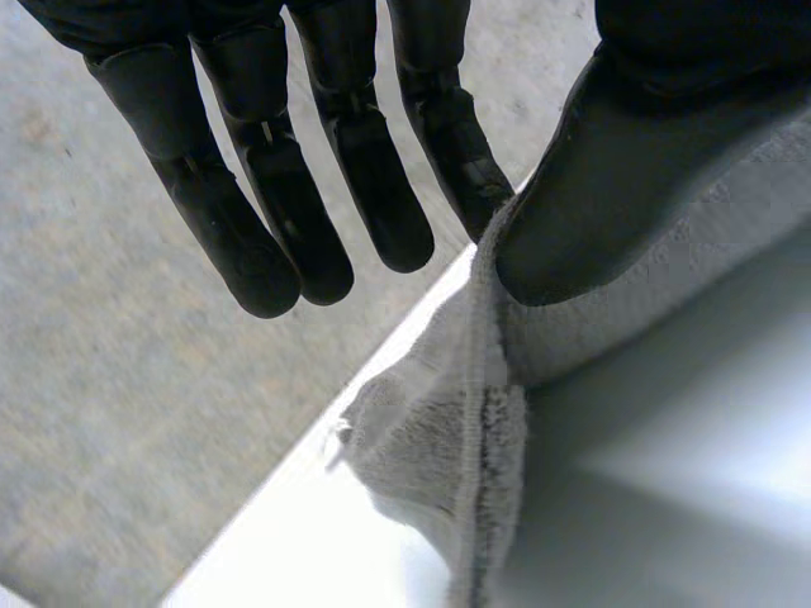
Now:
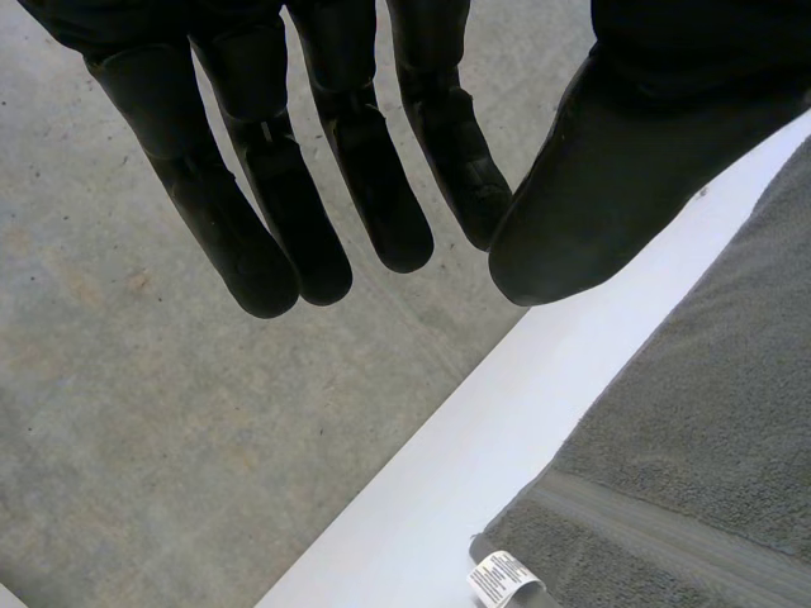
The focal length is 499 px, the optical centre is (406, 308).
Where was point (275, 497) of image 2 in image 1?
[243, 393]
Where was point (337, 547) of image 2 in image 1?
[322, 441]
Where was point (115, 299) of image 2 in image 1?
[5, 151]
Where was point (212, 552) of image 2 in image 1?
[170, 462]
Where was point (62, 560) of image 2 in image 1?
out of view
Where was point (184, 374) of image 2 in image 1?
[110, 246]
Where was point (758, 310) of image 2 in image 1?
out of view
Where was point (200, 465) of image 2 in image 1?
[144, 357]
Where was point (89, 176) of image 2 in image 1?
out of view
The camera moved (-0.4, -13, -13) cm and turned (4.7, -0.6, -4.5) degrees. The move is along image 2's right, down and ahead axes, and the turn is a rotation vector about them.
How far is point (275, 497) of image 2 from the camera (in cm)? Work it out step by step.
In image 1: (243, 393)
Lens distortion: small
With the camera's turn undone = (243, 393) rotated by (-4.7, 0.6, 4.5) degrees = (238, 422)
Disparity in y = 422 - 497 = -75 px
Pixels from centre = 422 - 308 = 114 px
Depth = (focal length * move down - pixels from centre * move ahead) / disparity = (499 * (-13) - 114 * (-13)) / (-75) = (-6487 - (-1482)) / (-75) = -5005 / (-75) = 66.7 cm
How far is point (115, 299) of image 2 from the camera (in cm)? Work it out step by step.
In image 1: (5, 151)
Lens distortion: small
With the camera's turn undone = (5, 151) rotated by (-4.7, 0.6, 4.5) degrees = (35, 167)
Disparity in y = 167 - 299 = -132 px
Pixels from centre = 167 - 308 = -141 px
Depth = (focal length * move down - pixels from centre * move ahead) / disparity = (499 * (-13) - (-141) * (-13)) / (-132) = (-6487 - 1833) / (-132) = -8320 / (-132) = 63.0 cm
